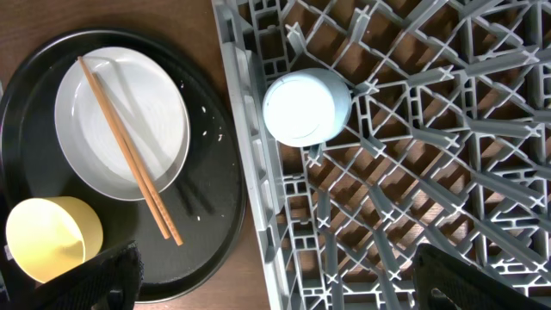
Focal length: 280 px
Input: Where does the pale round plate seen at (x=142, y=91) sit laterally compared with the fingertips, in centimetres? Use a full sentence.
Output: Measured sideways from the fingers, the position of the pale round plate is 16.3 cm left.
Input: Ignoring left-right and up-down, how far ahead of the fingers along the gripper's axis is the pale round plate, in centimetres? Use a full sentence.
Output: In the gripper's forward direction, the gap from the tips to the pale round plate measures 27.2 cm.
